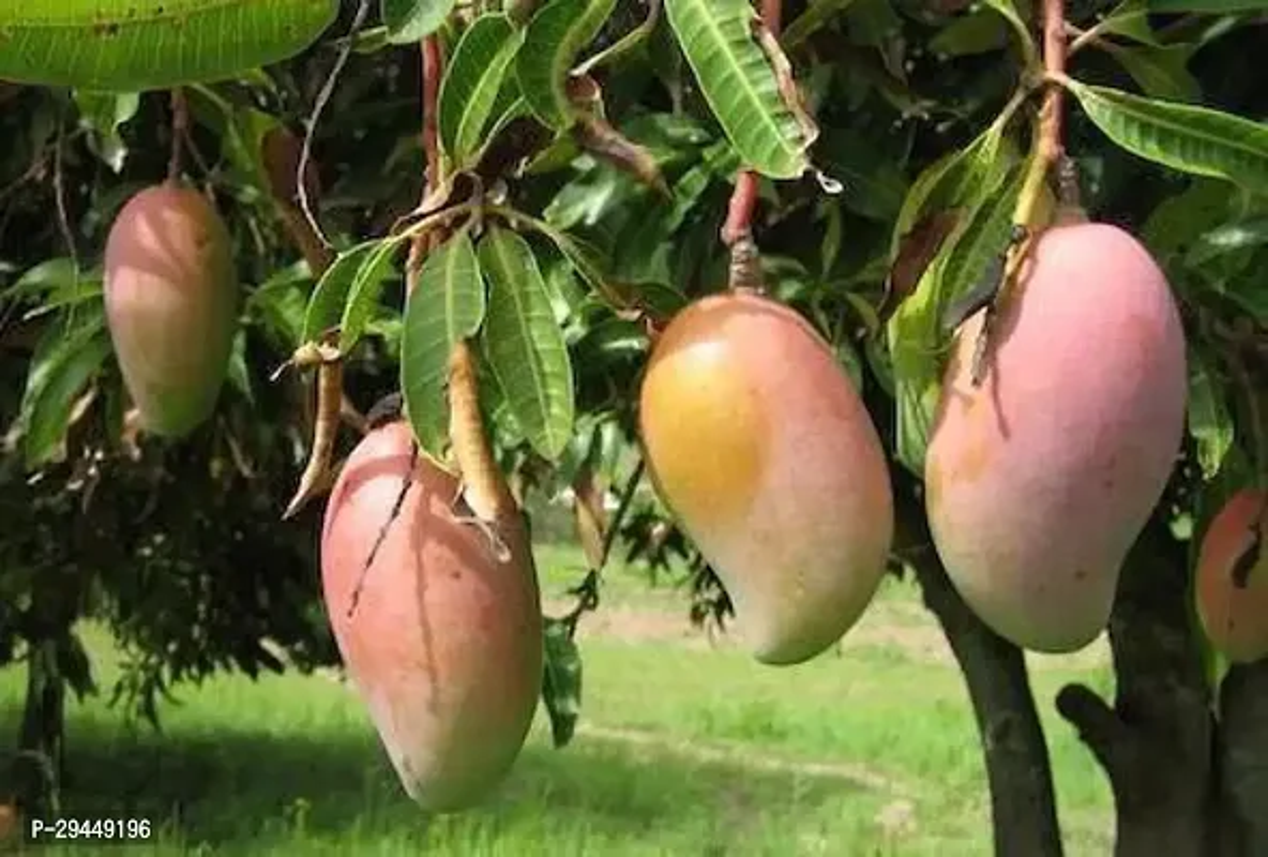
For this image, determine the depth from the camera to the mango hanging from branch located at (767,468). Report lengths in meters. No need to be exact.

1.00 meters

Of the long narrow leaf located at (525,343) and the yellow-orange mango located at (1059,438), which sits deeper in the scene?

the long narrow leaf

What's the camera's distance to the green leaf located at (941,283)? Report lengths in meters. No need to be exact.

1.05 meters

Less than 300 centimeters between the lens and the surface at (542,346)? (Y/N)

Y

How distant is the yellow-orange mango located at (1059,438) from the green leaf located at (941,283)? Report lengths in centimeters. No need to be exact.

10 centimeters

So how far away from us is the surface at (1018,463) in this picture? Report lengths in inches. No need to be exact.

38 inches

